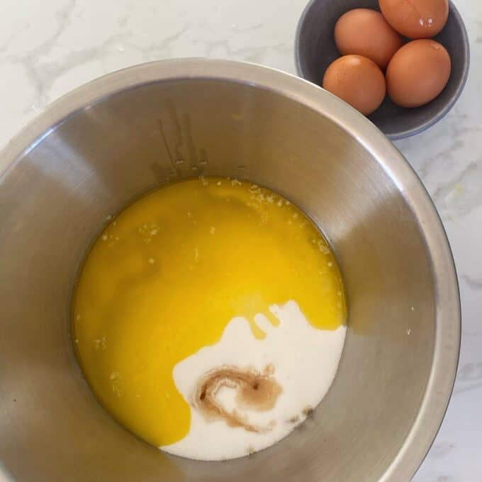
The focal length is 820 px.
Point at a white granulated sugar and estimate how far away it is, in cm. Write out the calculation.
Location: (251, 352)
Endpoints: (171, 453), (344, 327)
Size in the image = √((344 − 171)² + (453 − 327)²) = 214 px
Real size ≈ 14.0 cm
Distance from the camera = focal length × real size / size in the image = 820 × 14.0 / 214 = 53.6 cm
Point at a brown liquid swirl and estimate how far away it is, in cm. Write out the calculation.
Location: (244, 398)
Endpoints: (194, 396), (280, 393)
Size in the image = √((280 − 194)² + (396 − 393)²) = 86 px
Real size ≈ 5.6 cm
Distance from the camera = focal length × real size / size in the image = 820 × 5.6 / 86 = 53.4 cm
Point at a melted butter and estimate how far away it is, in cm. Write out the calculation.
Location: (190, 290)
Endpoints: (83, 371), (298, 210)
Size in the image = √((298 − 83)² + (371 − 210)²) = 269 px
Real size ≈ 18.1 cm
Distance from the camera = focal length × real size / size in the image = 820 × 18.1 / 269 = 55.2 cm
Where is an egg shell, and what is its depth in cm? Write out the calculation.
Location: (366, 36)
Endpoints: (337, 22), (397, 49)
Size in the image = √((397 − 337)² + (49 − 22)²) = 66 px
Real size ≈ 4.3 cm
Distance from the camera = focal length × real size / size in the image = 820 × 4.3 / 66 = 53.4 cm
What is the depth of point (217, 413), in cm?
53.1
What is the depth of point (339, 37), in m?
0.53
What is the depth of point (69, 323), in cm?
54.6
